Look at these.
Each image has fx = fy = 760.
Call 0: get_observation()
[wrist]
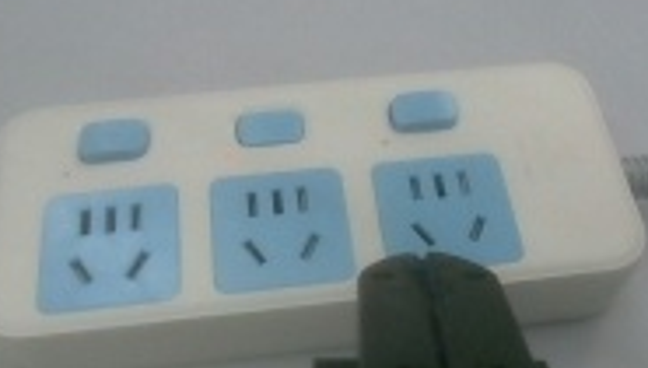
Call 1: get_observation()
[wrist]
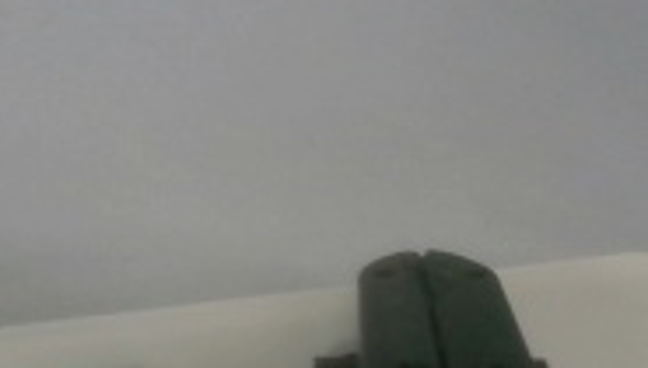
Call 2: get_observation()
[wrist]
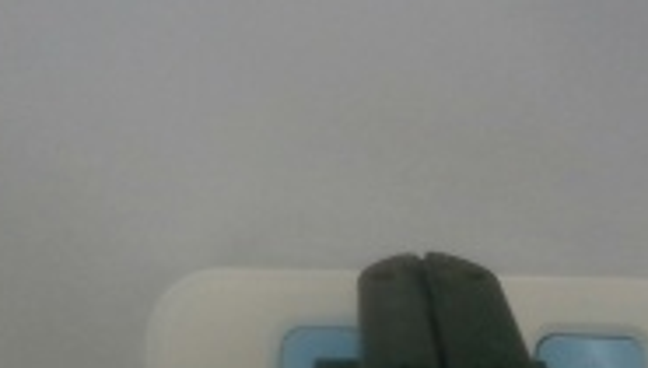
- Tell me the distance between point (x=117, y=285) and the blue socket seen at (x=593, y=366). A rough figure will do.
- Approximately 0.10 m
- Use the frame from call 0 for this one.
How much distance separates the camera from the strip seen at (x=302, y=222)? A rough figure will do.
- Approximately 0.19 m
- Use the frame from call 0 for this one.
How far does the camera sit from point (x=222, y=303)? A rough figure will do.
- Approximately 0.18 m
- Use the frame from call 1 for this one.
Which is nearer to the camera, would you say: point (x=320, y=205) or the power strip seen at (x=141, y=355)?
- The power strip seen at (x=141, y=355)
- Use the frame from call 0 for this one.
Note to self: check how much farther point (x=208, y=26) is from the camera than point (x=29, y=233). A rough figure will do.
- Approximately 0.09 m
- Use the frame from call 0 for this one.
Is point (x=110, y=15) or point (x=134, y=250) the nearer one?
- Point (x=134, y=250)
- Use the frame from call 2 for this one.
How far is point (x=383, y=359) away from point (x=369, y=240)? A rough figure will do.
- Approximately 0.08 m
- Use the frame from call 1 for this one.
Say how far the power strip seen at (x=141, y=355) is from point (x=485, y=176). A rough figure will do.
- Approximately 0.07 m
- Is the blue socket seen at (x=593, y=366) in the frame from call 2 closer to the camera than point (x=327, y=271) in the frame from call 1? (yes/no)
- Yes
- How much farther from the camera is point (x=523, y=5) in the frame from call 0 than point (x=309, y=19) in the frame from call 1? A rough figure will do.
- 0.13 m
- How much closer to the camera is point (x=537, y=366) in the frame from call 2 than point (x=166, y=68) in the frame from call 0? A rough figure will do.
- 0.19 m
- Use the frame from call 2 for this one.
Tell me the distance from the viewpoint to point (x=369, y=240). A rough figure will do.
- Approximately 0.16 m
